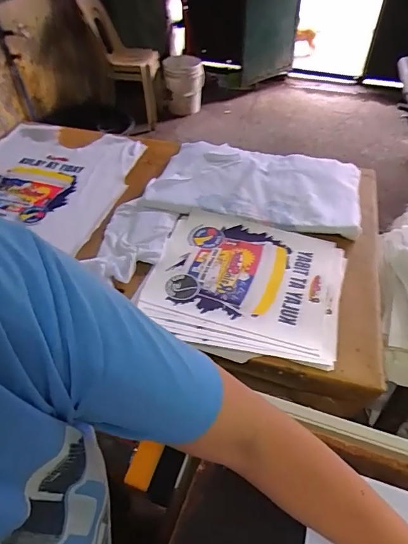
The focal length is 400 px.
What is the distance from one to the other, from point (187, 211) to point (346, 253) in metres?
0.40

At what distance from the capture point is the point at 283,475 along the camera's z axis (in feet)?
1.02

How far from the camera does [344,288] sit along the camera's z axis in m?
0.85

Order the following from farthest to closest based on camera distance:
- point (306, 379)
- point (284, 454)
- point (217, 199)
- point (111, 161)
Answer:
point (111, 161) → point (217, 199) → point (306, 379) → point (284, 454)

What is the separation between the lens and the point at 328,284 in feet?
2.79

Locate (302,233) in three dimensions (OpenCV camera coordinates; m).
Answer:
(0.238, -0.092, 0.963)

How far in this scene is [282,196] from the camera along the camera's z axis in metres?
1.06

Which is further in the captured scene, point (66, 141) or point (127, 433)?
point (66, 141)

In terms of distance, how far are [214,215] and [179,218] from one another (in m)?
0.09

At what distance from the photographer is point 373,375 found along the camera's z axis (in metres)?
0.71

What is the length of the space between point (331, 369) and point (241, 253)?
1.102 feet

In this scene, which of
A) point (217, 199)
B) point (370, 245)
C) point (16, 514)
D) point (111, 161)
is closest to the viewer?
point (16, 514)

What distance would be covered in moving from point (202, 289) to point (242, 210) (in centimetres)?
28.2

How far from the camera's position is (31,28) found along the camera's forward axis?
89.82 inches

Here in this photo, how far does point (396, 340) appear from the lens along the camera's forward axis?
78.1 cm

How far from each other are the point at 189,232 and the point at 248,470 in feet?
2.36

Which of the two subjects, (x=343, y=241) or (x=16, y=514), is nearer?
(x=16, y=514)

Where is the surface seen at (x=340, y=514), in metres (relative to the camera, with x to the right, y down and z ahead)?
(0.107, 0.191, 0.314)

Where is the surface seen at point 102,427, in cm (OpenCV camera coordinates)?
(-6.9, 10.5, 27.1)

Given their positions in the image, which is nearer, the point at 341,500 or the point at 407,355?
the point at 341,500

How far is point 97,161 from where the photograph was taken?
1.24 metres

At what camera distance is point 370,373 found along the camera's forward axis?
2.331 feet

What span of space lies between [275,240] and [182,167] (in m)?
0.40
